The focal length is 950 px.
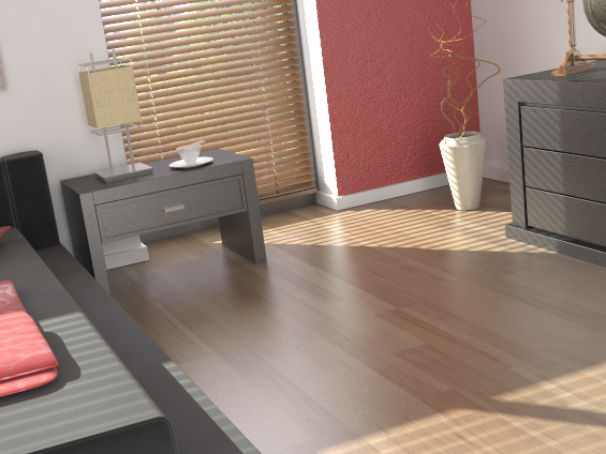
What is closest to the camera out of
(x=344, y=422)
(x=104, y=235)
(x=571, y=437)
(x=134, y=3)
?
(x=571, y=437)

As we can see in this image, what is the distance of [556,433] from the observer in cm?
219

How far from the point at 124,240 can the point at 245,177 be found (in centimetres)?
66

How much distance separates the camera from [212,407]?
2070mm

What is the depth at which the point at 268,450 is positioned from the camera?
225cm

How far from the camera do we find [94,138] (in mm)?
3909

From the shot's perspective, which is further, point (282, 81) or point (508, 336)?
point (282, 81)

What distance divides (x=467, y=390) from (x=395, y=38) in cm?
243

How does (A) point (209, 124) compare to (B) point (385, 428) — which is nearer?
(B) point (385, 428)

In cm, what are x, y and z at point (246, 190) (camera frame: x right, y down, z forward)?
(-23, -15, 375)

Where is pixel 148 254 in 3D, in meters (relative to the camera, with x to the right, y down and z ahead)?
(-0.69, 0.12, 4.18)

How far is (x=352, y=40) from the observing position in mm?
4429

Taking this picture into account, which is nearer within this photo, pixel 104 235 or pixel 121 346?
pixel 121 346

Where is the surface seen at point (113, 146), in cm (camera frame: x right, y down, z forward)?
(-80, -34, 395)

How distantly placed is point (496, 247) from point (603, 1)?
93 centimetres

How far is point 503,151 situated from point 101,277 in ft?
6.92

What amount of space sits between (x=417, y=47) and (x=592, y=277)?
177 centimetres

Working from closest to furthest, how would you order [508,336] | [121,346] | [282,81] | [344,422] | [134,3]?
[344,422], [121,346], [508,336], [134,3], [282,81]

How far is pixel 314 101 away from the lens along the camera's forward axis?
4551mm

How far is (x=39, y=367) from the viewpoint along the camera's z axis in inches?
78.6

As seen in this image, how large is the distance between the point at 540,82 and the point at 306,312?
1146 millimetres

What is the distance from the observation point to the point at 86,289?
3086 millimetres

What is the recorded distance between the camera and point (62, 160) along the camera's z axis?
3.87 m
